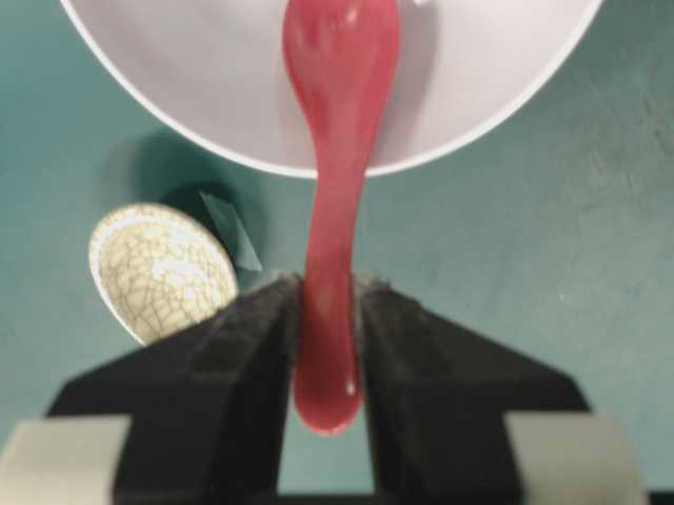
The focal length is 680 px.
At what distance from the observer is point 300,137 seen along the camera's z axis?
213 millimetres

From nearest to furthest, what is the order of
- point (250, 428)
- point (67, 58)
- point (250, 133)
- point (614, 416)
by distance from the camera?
point (250, 428) → point (250, 133) → point (67, 58) → point (614, 416)

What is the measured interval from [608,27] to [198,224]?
0.17 metres

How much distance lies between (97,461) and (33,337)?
31.1 cm

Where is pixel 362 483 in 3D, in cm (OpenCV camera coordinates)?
(1.7, 12.3, 38.1)

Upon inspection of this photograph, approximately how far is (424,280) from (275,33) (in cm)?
13.0

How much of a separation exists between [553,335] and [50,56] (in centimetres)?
24.3

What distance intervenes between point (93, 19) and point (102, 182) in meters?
0.12

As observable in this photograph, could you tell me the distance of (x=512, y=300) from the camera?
30.2cm

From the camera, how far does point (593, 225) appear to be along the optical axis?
0.28m

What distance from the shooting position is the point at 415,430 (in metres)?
0.08

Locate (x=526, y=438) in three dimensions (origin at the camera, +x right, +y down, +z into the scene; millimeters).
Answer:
(21, 19, 76)

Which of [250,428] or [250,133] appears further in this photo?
[250,133]

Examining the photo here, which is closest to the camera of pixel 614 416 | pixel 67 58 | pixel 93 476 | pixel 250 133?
pixel 93 476

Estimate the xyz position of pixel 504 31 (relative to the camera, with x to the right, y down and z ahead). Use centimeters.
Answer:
(4.9, -6.6, 19.6)

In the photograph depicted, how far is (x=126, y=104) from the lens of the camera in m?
0.28

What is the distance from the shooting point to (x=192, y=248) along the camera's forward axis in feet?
0.98

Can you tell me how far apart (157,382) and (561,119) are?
0.21 metres

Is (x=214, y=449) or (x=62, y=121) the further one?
(x=62, y=121)

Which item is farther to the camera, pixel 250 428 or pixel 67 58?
pixel 67 58

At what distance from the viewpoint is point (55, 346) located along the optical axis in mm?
358

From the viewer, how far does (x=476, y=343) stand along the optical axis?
0.10m

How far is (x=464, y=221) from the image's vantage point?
28.5 centimetres
